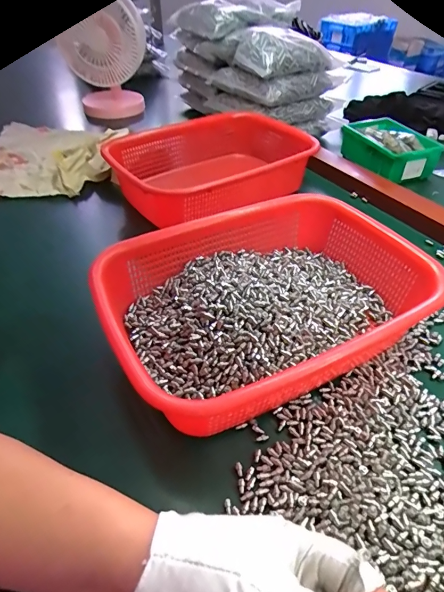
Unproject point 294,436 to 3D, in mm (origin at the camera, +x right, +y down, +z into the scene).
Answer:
(56, 109, 296)

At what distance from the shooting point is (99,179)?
0.614m

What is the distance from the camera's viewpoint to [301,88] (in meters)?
0.675

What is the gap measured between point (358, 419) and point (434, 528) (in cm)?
8.2

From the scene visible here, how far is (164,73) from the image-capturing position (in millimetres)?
1214

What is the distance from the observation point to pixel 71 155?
637mm

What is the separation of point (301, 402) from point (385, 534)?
0.348 ft

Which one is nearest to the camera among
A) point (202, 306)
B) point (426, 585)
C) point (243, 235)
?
point (426, 585)

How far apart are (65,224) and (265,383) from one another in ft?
1.729

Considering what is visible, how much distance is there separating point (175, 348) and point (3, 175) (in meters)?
0.488

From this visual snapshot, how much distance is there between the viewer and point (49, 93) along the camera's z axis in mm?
1724

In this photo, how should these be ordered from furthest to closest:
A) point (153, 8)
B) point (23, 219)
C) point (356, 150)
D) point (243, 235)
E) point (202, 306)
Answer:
1. point (153, 8)
2. point (356, 150)
3. point (23, 219)
4. point (243, 235)
5. point (202, 306)

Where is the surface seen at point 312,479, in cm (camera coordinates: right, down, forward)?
(6.4, 12.9, 26.8)

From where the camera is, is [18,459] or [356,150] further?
[356,150]

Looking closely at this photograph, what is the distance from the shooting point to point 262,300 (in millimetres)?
343

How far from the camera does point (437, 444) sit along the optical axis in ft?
0.958

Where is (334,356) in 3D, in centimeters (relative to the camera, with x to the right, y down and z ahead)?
(7.8, 4.2, 26.5)

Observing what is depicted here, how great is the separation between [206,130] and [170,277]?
1.156ft

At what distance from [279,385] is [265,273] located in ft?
0.521

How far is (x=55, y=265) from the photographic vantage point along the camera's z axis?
72.1cm

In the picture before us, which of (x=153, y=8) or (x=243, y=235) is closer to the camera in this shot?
(x=243, y=235)

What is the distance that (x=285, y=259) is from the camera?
0.442 meters

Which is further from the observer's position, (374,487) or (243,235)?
(243,235)
